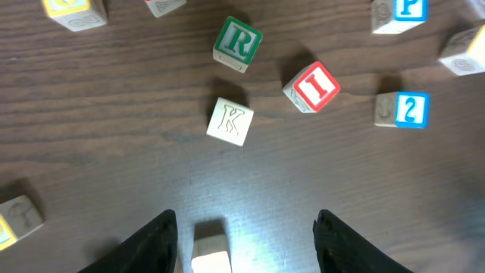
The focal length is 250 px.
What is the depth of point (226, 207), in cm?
22.7
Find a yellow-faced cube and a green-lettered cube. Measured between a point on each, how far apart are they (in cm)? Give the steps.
Yellow-faced cube: pixel (79, 14), depth: about 17.5 cm
Green-lettered cube: pixel (239, 38), depth: about 18.7 cm
Difference across the image: about 11.6 cm
Depth difference = 18.7 - 17.5 = 1.2 cm
Distance = sqrt(difference across the image^2 + depth difference^2) = sqrt(11.6^2 + 1.2^2) = 11.7 cm
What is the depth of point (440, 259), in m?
0.258
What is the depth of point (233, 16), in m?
0.214
